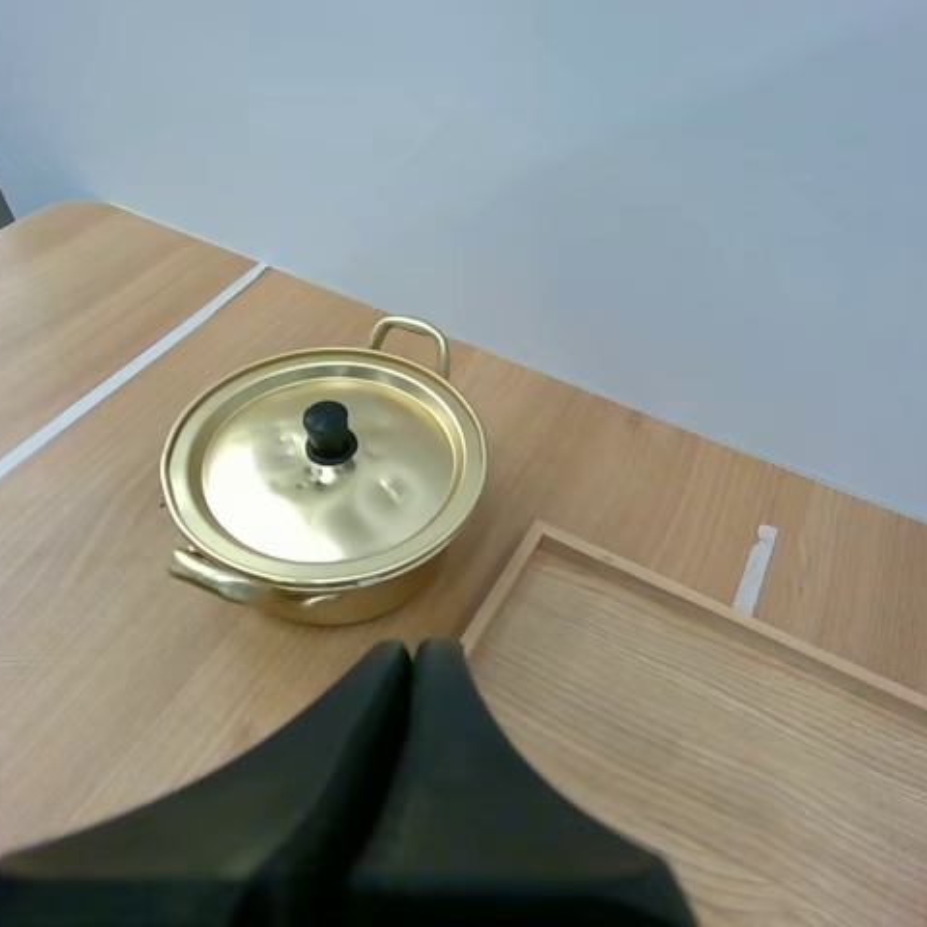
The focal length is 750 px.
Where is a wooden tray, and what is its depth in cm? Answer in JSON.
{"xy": [808, 790], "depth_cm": 36.6}
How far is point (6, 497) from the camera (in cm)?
45.2
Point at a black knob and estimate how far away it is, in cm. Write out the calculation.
Position in the image: (331, 439)
Edge pixels: (327, 400), (332, 464)
Span in pixels = √((332 − 327)² + (464 − 400)²) = 64 px
Actual span ≈ 3.3 cm
Depth = focal length × actual span ÷ span in pixels = 750 × 3.3 ÷ 64 = 38.7 cm
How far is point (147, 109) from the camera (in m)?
0.576
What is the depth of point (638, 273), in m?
0.474
